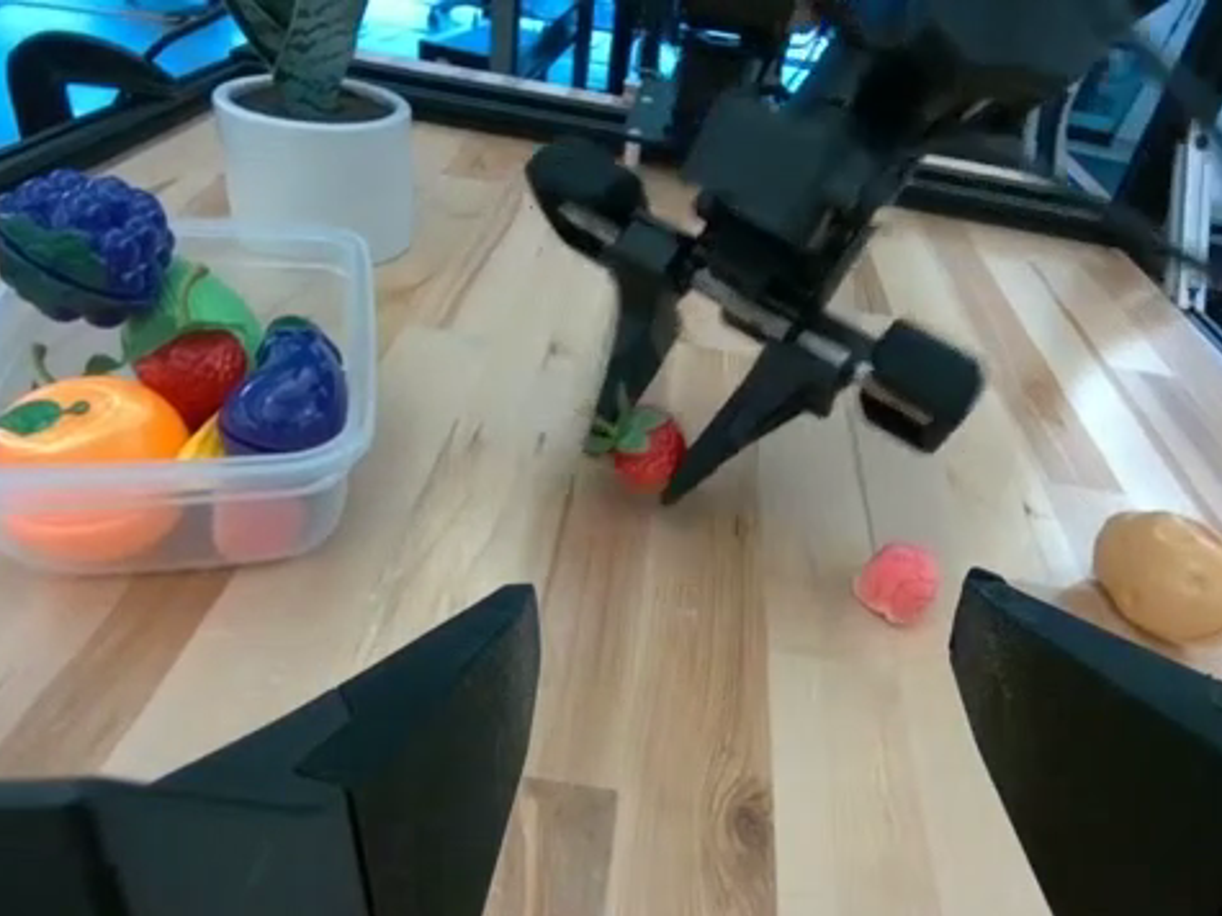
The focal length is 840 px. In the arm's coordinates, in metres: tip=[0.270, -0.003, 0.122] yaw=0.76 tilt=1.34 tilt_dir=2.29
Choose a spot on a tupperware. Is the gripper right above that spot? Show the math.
Tupperware: at (127, 387)
Spot straight below the gripper: below the picture
Error right in the picture ~ -0.165 m
Error up in the picture ~ 0.143 m
Picture right, in the arm's axes = (cos(yaw), sin(yaw)) = (cos(0.76), sin(0.76)) = (0.725, 0.689)
Picture up, in the arm's axes = (-sin(yaw), cos(yaw)) = (-0.689, 0.725)
Move = error right * picture right + error up * picture up = -0.165 * (0.725, 0.689) + 0.143 * (-0.689, 0.725) = (-0.218, -0.010) m
Goal = tip + move = (0.270, -0.003) + (-0.218, -0.010) = (0.052, -0.013) m
Length of the move = sqrt((-0.218)**2 + (-0.010)**2) = 0.218 m
Lined up (within 0.02 m)? 0.218 >= 0.02, so no
